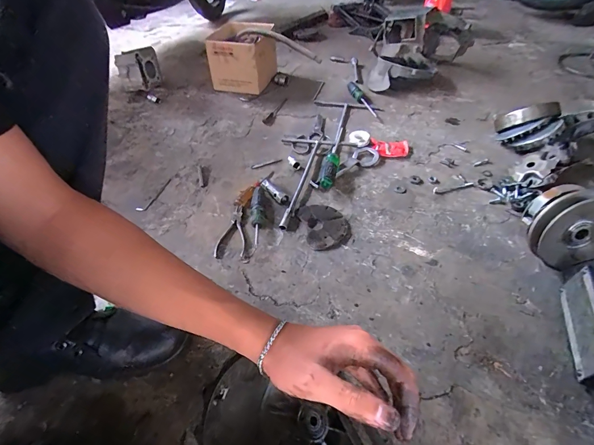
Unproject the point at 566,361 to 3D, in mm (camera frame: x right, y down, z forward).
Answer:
(375, 193, 452)

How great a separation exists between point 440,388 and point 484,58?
1228mm

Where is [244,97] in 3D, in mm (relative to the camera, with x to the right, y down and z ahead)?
(-162, -384, 1000)

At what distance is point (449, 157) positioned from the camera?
77.1 centimetres

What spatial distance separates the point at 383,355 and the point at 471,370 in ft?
0.873

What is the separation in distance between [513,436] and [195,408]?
40.0 centimetres

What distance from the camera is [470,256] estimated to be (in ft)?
1.886

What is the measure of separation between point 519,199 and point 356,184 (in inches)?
12.71

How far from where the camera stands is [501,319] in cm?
50.0

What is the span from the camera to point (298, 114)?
3.050 ft

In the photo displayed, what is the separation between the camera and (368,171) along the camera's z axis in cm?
74.6

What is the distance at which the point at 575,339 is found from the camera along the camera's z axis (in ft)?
1.389

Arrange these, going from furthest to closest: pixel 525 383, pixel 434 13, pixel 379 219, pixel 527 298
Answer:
pixel 434 13, pixel 379 219, pixel 527 298, pixel 525 383

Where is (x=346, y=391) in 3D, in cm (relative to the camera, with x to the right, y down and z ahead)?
(3.4, 11.8, 22.7)

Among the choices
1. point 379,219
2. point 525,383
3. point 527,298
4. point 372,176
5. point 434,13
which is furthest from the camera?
point 434,13

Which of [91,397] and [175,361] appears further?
[175,361]

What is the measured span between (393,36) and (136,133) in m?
0.858

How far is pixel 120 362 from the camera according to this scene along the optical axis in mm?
415

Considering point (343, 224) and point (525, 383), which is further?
point (343, 224)

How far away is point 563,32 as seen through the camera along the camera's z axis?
1.724m

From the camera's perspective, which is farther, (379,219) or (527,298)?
(379,219)

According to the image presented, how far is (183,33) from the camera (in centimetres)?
141.8

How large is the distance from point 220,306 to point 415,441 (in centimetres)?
30.1
